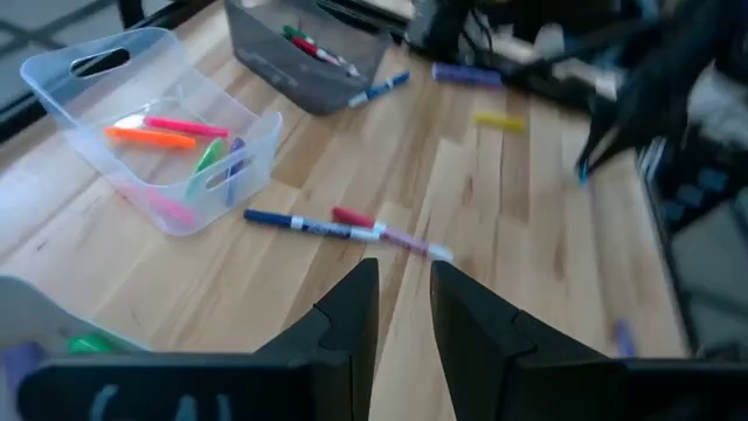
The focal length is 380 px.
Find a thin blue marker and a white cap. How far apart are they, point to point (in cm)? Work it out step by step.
Thin blue marker: pixel (325, 228), depth ≈ 38.1 cm
White cap: pixel (437, 249), depth ≈ 39.8 cm
Gap across the image ≈ 11.7 cm
Depth gap = 39.8 - 38.1 = 1.7 cm
Straight-line distance = √(gap across the image² + depth gap²) = √(11.7² + 1.7²) = 11.8 cm
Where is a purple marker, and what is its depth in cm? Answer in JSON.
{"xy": [445, 71], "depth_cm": 61.4}
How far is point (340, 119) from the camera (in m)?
0.500
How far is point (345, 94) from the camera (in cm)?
50.7
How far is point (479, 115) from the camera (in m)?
0.578
